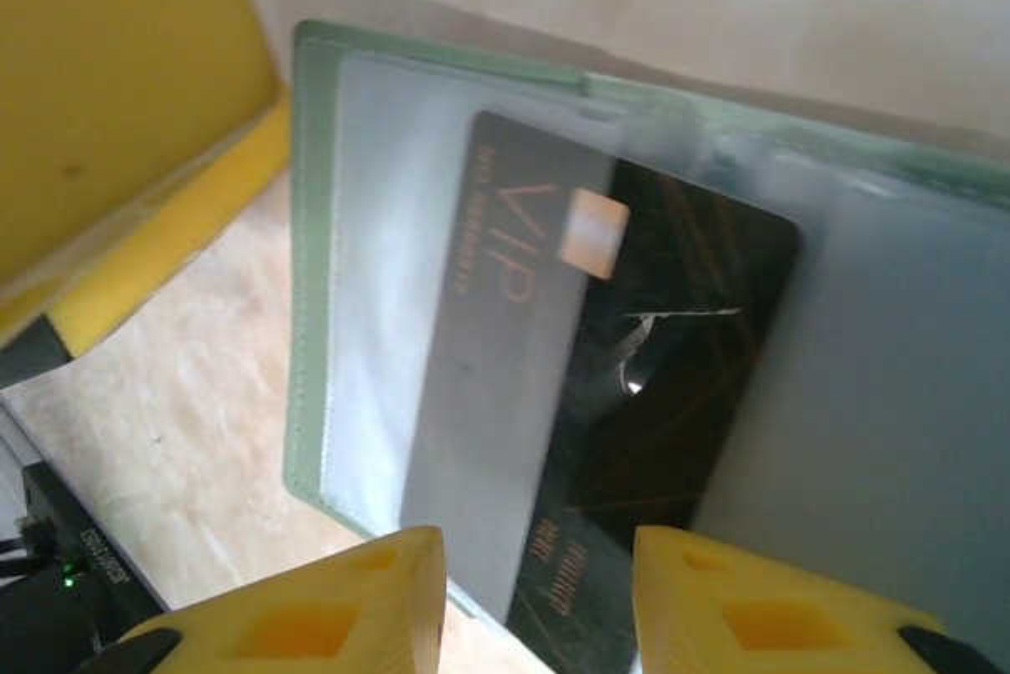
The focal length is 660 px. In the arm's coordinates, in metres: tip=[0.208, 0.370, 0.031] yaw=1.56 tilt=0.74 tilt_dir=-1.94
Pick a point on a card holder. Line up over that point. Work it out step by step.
Card holder: pixel (937, 337)
Where the gripper would land: (598, 518)
Offset right in the image: about 0.042 m
Offset up in the image: about 0.034 m
Image right, in the arm's axes = (cos(yaw), sin(yaw)) = (cos(1.56), sin(1.56)) = (0.011, 1.000)
Image up, in the arm's axes = (-sin(yaw), cos(yaw)) = (-1.000, 0.011)
Move = offset right * image right + offset up * image up = 0.042 * (0.011, 1.000) + 0.034 * (-1.000, 0.011) = (-0.034, 0.042) m
Goal = tip + move = (0.208, 0.370) + (-0.034, 0.042) = (0.174, 0.412) m
Length of the move = sqrt((-0.034)^2 + 0.042^2) = 0.054 m
Lined up to begin with (within 0.02 m)? 0.054 >= 0.02, so no
